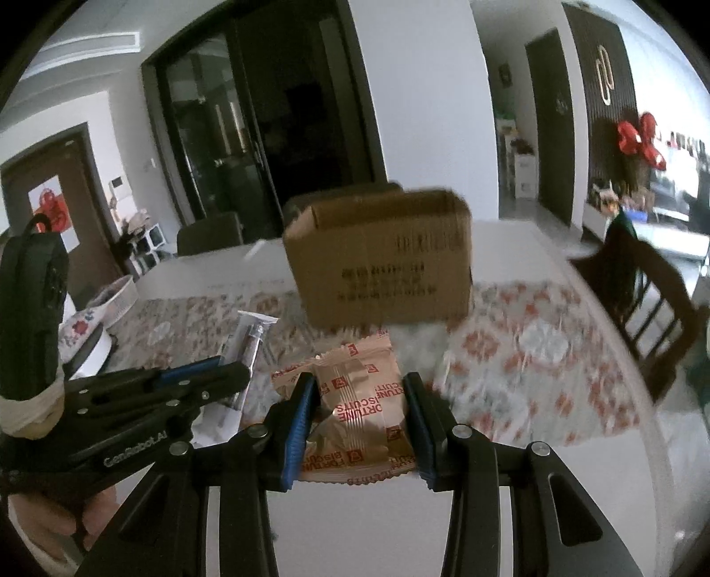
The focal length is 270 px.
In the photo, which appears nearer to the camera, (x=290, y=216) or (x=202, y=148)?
(x=290, y=216)

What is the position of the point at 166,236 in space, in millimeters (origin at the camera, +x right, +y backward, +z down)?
(-1603, -1810, -576)

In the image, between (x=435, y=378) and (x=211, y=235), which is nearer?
(x=435, y=378)

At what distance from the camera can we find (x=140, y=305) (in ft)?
2.18

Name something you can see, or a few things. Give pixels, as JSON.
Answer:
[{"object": "white basket", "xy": [111, 298]}, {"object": "wooden chair", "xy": [652, 302]}]

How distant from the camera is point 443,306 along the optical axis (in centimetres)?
35.6

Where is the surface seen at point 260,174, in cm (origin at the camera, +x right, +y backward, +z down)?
(-63.3, -153.0, -83.9)

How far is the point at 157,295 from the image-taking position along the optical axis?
0.69 meters

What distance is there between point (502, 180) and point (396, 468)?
383.3 cm

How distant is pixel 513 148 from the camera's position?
271.1 cm

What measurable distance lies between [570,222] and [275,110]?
276.7cm

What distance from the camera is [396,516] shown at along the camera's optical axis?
0.18 m

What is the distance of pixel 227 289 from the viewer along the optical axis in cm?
59.6

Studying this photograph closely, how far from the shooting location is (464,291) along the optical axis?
1.105ft

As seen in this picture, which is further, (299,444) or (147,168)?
(147,168)

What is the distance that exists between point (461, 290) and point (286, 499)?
31.5cm

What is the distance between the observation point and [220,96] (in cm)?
121.0

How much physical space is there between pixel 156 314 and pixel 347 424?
2.365 feet
